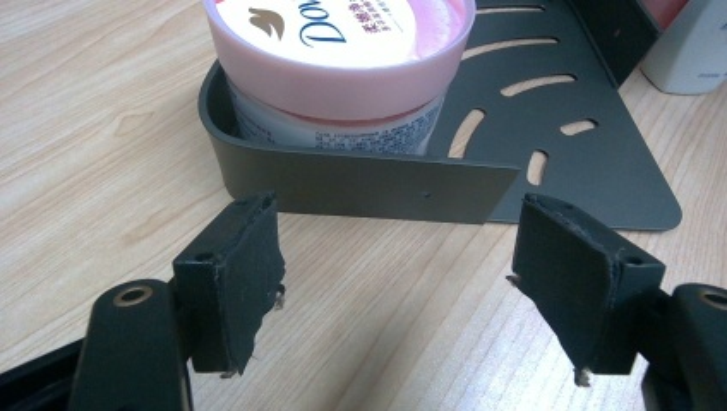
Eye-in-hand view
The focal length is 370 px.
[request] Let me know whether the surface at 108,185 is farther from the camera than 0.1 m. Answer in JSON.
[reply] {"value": true}
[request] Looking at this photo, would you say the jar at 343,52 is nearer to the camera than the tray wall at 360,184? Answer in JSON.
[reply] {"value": true}
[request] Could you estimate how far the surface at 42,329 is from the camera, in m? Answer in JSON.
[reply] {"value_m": 0.130}
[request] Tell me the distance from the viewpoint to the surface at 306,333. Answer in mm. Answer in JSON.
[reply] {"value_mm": 137}
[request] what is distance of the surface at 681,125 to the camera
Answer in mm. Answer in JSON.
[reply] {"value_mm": 220}
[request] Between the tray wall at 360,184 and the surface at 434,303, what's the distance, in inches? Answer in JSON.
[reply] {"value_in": 2.2}
